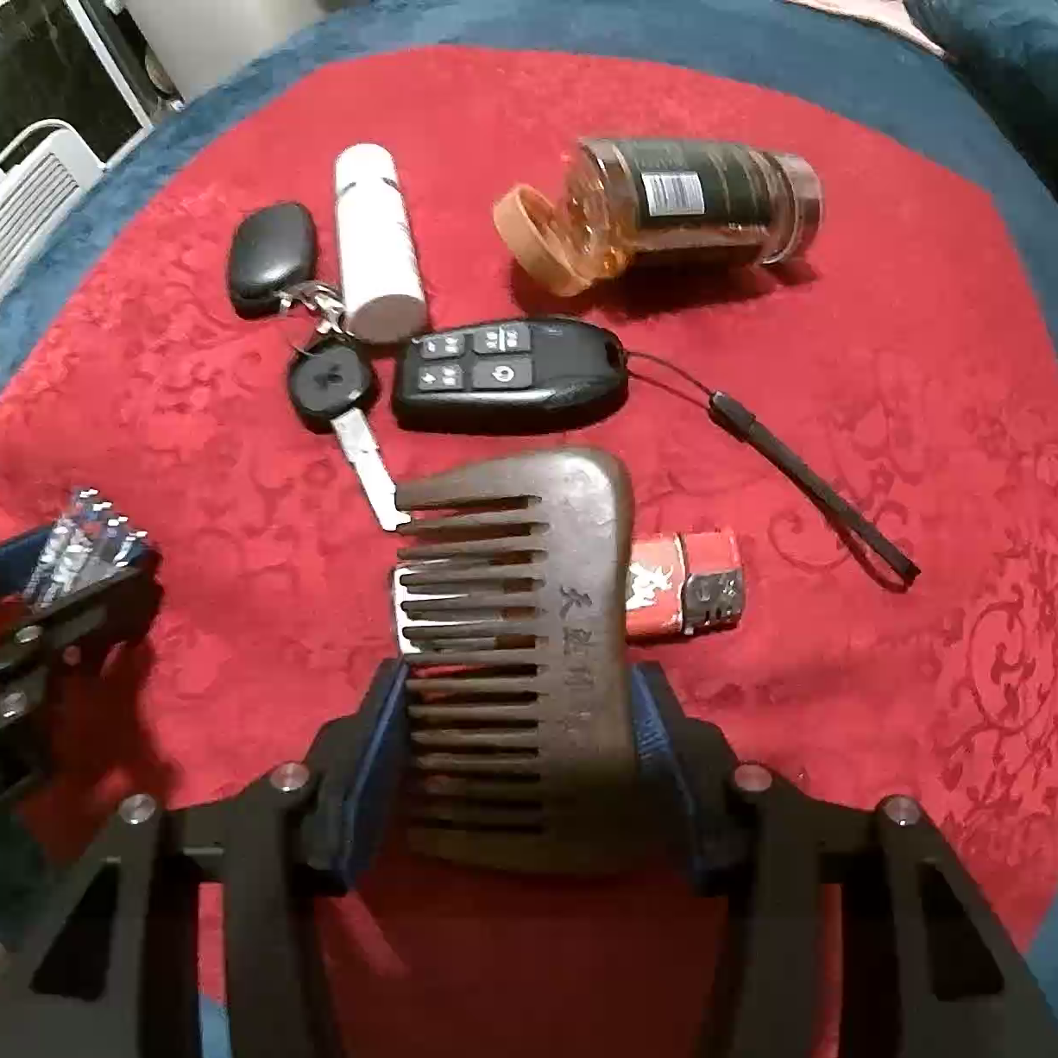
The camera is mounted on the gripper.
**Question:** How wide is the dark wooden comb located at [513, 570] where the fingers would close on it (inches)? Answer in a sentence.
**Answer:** From the image, the width of the dark wooden comb located at [513, 570] is estimated at 1.8 in.

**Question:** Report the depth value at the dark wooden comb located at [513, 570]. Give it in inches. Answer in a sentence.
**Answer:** Along the camera's viewing axis, the dark wooden comb located at [513, 570] is 4.3 in out.

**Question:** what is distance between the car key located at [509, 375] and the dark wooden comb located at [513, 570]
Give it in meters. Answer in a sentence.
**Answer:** The 3D distance between the car key located at [509, 375] and the dark wooden comb located at [513, 570] comes to 0.054 m.

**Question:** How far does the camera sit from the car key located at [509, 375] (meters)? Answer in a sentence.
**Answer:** From the viewpoint of this photo, the car key located at [509, 375] is 0.132 m away.

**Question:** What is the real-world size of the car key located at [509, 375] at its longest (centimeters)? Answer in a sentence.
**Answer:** Measured along its longest side, the car key located at [509, 375] is about 6.2 cm.

